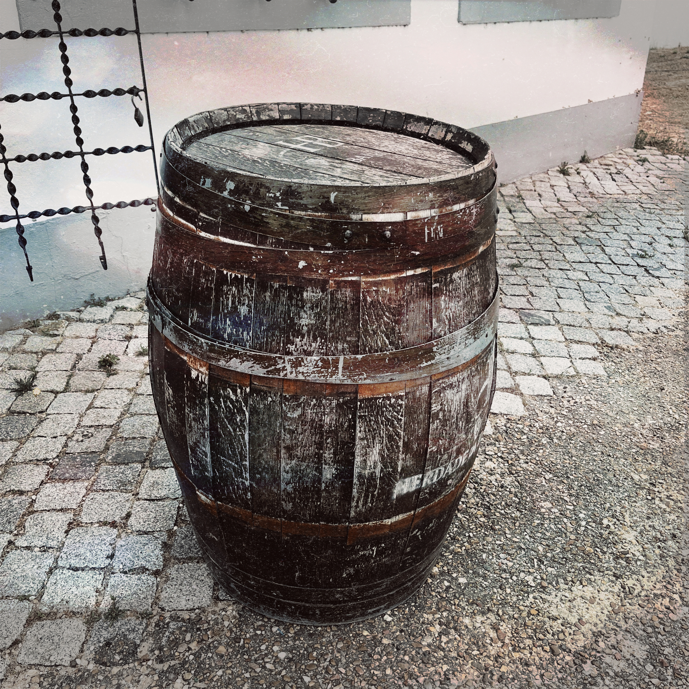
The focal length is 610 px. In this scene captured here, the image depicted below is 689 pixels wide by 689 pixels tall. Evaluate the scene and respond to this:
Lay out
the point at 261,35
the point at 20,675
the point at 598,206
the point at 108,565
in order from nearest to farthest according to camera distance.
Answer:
the point at 20,675 < the point at 108,565 < the point at 261,35 < the point at 598,206

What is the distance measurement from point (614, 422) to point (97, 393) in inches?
117

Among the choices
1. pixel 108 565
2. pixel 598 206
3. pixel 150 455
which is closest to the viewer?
pixel 108 565

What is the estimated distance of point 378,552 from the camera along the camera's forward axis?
209 cm

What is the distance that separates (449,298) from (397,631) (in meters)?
1.33

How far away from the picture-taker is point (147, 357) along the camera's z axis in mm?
3871

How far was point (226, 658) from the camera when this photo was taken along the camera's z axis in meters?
2.20

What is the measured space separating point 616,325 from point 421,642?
115 inches

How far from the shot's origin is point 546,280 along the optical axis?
489cm

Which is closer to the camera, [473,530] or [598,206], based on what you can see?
[473,530]

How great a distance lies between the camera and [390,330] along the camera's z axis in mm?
1739

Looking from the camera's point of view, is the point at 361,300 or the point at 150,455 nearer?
the point at 361,300

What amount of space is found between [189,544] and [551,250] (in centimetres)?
403

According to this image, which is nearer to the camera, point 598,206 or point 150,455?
point 150,455

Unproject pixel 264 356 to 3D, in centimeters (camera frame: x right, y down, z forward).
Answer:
(-23, 4, 173)

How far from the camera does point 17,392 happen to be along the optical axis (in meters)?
3.50

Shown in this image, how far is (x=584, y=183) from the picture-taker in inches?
267

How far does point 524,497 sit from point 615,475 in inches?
21.1

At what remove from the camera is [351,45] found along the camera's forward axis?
4.96 m

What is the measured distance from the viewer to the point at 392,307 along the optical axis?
1724 mm

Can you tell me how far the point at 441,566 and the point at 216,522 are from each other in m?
1.03

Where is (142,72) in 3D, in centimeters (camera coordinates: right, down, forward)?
(-128, -172, 389)

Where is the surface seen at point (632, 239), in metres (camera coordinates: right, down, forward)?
(2.61, -0.95, 5.57)
